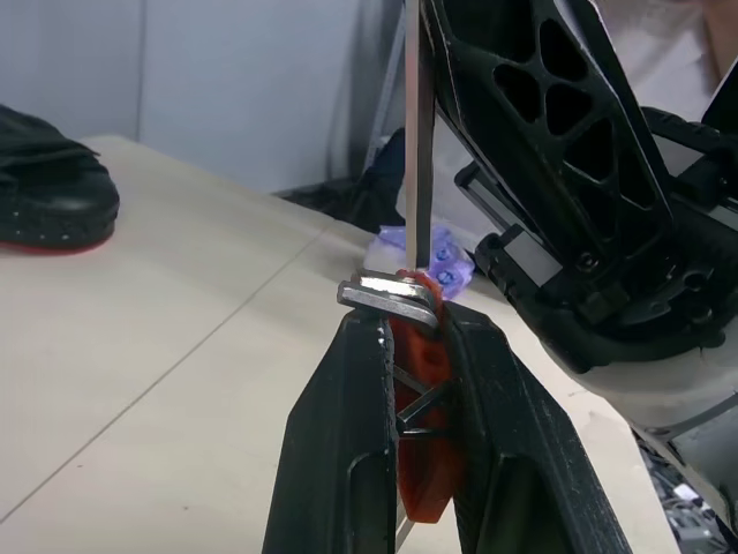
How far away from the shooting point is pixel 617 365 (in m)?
0.112

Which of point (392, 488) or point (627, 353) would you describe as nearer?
point (392, 488)

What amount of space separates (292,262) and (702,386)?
459 millimetres

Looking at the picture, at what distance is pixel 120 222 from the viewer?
1.623 ft

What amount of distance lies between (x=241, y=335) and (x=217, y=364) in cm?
4.4

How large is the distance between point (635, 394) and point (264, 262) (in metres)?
0.440

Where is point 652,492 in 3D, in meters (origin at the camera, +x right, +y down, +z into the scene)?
(0.228, 0.171, 0.364)

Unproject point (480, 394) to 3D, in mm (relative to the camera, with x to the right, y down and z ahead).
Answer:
(16, 16, 65)

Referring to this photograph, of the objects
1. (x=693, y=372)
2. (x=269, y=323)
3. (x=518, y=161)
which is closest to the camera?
(x=518, y=161)

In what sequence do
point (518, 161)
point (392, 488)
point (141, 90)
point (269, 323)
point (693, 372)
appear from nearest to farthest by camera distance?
point (392, 488) < point (518, 161) < point (693, 372) < point (269, 323) < point (141, 90)

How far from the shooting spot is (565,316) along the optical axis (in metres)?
0.108

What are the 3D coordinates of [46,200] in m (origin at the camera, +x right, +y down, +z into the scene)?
(-0.285, -0.072, 0.395)

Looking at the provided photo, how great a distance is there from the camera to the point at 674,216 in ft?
0.302

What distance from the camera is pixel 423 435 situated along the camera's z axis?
0.074 m

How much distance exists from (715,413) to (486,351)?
0.275 ft

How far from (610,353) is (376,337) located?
6.5 cm

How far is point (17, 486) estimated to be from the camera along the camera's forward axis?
227 mm

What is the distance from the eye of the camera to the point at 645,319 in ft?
0.334

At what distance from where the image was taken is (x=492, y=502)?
0.202 ft

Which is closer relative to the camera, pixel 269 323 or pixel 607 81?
pixel 607 81

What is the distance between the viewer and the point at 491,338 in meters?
0.078

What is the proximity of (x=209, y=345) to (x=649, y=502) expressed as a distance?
369mm

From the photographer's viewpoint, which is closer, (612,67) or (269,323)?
(612,67)
